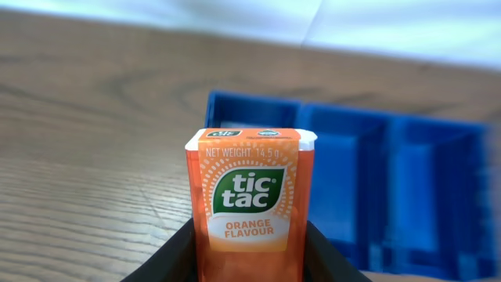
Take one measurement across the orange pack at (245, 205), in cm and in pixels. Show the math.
Real span ≈ 3.5 cm
Endpoints: (192, 205), (308, 205)
Span in the image = 308 - 192 = 116 px
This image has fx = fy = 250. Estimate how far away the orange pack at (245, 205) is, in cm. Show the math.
Depth = focal length * real span / span in the image = 250 * 3.5 / 116 = 7.5 cm
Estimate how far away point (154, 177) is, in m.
0.322
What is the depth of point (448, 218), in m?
0.289
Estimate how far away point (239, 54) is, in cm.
37.5
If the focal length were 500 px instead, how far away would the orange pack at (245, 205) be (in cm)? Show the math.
Depth = focal length * real span / span in the image = 500 * 3.5 / 116 = 15.1 cm
